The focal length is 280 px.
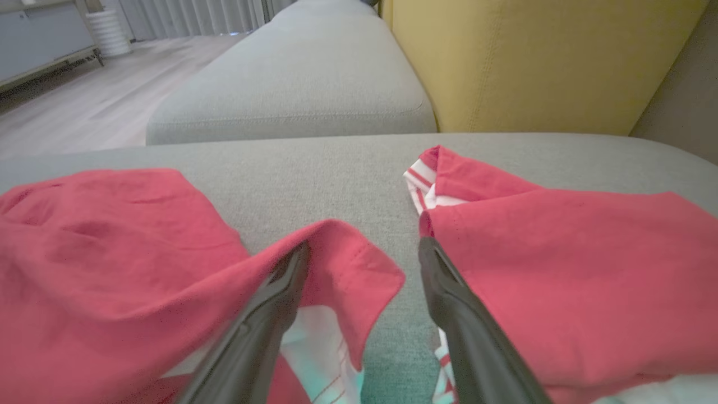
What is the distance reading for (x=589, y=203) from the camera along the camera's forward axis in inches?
6.05

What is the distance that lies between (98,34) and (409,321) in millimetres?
3628

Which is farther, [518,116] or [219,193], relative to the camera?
[518,116]

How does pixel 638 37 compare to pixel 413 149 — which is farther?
pixel 638 37

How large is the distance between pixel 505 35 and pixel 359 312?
0.433 metres

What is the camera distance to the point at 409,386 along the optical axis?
126 mm

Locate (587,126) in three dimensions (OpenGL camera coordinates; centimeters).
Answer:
(36.6, 15.7, -43.1)

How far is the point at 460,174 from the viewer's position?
0.179m

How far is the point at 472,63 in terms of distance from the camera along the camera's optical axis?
41.0cm

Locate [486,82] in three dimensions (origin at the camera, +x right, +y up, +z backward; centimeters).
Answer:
(18.8, 21.1, -40.5)

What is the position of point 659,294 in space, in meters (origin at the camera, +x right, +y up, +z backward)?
(0.148, -0.035, -0.129)

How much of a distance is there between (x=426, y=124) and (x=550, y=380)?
1.586 ft

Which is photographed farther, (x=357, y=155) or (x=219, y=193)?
(x=357, y=155)

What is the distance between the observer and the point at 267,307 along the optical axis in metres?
0.076

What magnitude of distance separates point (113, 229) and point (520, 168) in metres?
0.300

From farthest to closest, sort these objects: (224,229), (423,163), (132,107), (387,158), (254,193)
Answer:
1. (132,107)
2. (387,158)
3. (254,193)
4. (423,163)
5. (224,229)

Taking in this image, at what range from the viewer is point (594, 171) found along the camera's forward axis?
0.842ft

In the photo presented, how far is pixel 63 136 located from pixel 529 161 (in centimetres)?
192.6

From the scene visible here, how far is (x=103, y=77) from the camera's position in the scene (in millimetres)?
2014

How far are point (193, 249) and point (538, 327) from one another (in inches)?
6.11

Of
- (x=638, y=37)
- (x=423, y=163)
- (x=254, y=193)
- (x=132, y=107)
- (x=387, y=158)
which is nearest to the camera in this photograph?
(x=423, y=163)

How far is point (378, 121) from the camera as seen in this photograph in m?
0.483

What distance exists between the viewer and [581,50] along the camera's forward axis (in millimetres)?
356
